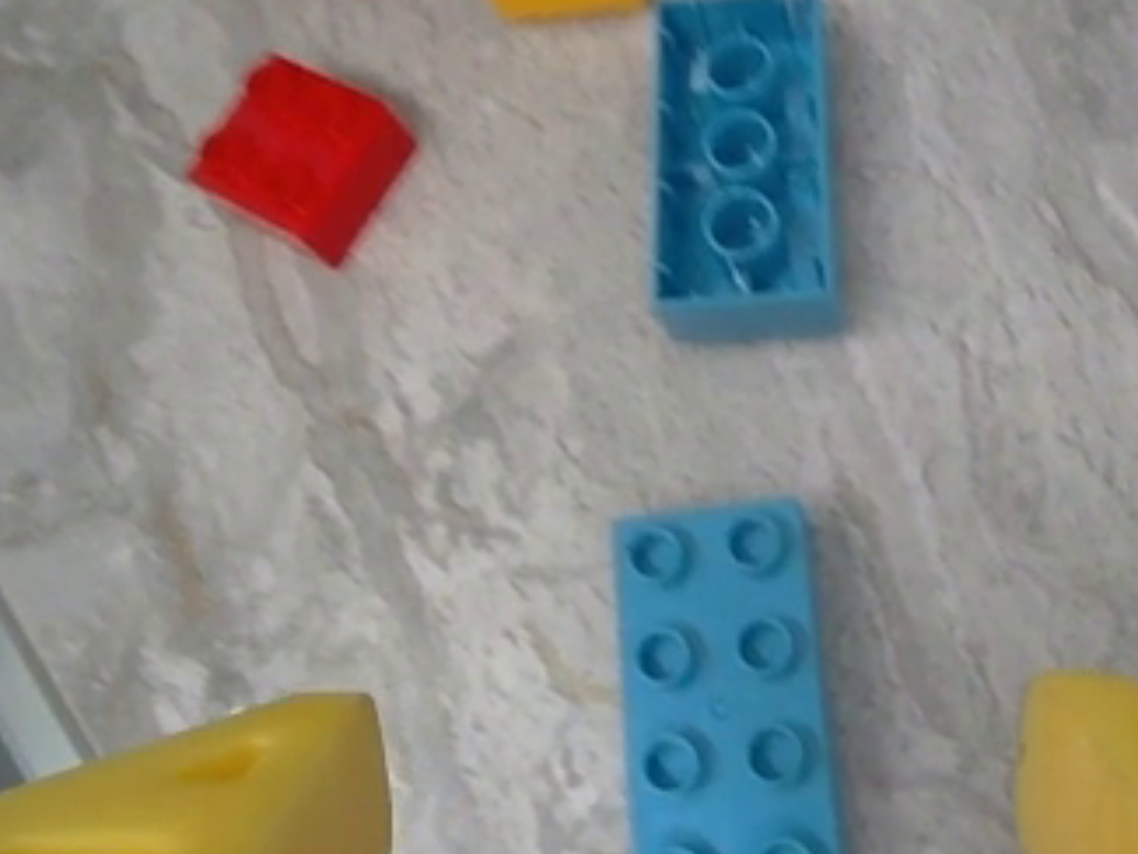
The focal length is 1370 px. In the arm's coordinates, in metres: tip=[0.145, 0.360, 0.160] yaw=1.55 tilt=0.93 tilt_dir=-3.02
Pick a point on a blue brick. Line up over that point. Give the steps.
Blue brick: pixel (726, 712)
Spot straight below the gripper: (873, 845)
Offset right in the image ≈ -0.019 m
Offset up in the image ≈ 0.019 m
Image right, in the arm's axes = (cos(yaw), sin(yaw)) = (cos(1.55), sin(1.55)) = (0.021, 1.000)
Image up, in the arm's axes = (-sin(yaw), cos(yaw)) = (-1.000, 0.021)
Move = offset right × image right + offset up × image up = -0.019 × (0.021, 1.000) + 0.019 × (-1.000, 0.021) = (-0.019, -0.019) m
Target = tip + move = (0.145, 0.360) + (-0.019, -0.019) = (0.126, 0.341) m
Distance to move = √((-0.019)² + (-0.019)²) = 0.027 m
Lined up to begin with (within 0.02 m)? 0.027 ≥ 0.02, so no
